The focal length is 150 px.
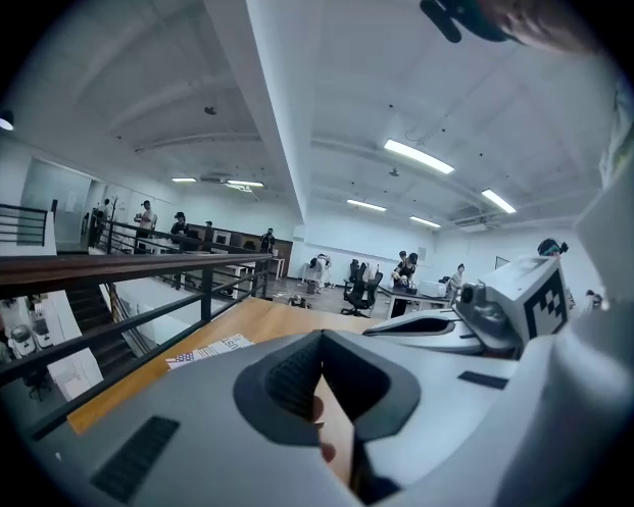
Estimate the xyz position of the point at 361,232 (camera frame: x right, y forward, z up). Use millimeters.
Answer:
(1657, 5519, 793)

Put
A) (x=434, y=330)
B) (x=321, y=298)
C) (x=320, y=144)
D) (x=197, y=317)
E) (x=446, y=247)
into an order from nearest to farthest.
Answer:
1. (x=434, y=330)
2. (x=197, y=317)
3. (x=320, y=144)
4. (x=321, y=298)
5. (x=446, y=247)

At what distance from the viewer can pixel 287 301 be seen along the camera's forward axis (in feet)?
10.474

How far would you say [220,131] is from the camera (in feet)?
8.784

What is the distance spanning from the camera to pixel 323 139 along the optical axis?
9.056 ft

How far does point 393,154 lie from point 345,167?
4.108 feet

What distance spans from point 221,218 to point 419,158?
20.515 ft

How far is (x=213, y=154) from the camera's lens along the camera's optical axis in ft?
11.649

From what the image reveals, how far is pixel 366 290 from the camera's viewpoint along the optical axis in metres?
2.565

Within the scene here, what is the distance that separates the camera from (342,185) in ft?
14.895

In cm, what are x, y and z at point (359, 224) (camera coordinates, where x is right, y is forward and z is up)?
(158.5, 552.1, 105.9)

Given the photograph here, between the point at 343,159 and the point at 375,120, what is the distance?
128.6 cm

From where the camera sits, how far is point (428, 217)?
16.240 ft

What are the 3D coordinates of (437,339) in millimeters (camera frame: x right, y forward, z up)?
(103, 102, -74)

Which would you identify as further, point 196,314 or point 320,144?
point 320,144

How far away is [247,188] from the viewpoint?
464.7cm

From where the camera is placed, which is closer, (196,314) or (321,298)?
(196,314)

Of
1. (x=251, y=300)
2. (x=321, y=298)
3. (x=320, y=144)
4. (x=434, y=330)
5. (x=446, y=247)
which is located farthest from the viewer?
(x=446, y=247)

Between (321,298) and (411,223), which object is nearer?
(321,298)

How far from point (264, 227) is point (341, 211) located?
2890 mm

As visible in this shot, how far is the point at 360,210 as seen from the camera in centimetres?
551.7

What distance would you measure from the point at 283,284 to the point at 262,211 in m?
2.793

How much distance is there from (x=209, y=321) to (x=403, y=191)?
514.1cm
